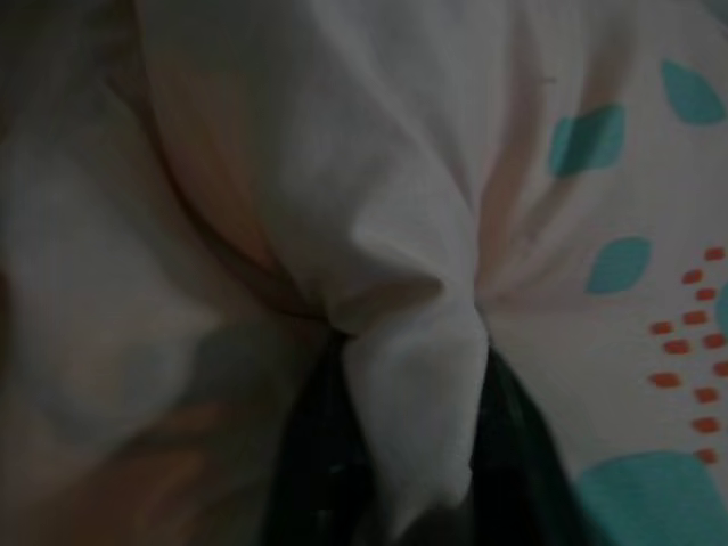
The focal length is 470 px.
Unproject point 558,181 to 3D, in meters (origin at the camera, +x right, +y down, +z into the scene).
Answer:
(0.044, -0.020, 0.103)

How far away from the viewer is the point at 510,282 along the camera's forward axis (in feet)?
0.335

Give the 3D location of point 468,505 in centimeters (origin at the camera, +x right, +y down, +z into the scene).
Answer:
(1.4, 3.2, 6.3)

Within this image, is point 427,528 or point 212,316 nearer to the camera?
point 427,528

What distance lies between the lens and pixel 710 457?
0.090 m

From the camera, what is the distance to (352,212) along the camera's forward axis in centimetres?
7.5

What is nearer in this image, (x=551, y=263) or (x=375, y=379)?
(x=375, y=379)

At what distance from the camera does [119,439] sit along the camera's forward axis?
0.264 ft

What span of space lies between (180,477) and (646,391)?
0.312 ft

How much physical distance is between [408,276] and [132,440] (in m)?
0.056

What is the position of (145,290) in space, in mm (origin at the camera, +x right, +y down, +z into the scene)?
(-42, 3, 90)

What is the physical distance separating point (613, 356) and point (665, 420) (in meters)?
0.016

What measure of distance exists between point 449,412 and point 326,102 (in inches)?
2.07

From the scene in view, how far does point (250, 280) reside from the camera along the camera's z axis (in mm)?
87

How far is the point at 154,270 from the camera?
90 millimetres

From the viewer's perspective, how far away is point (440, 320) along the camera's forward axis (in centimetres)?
7.0

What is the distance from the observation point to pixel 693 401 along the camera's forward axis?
3.85 inches

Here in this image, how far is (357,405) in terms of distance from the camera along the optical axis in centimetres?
7.0

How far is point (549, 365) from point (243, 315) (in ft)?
0.207
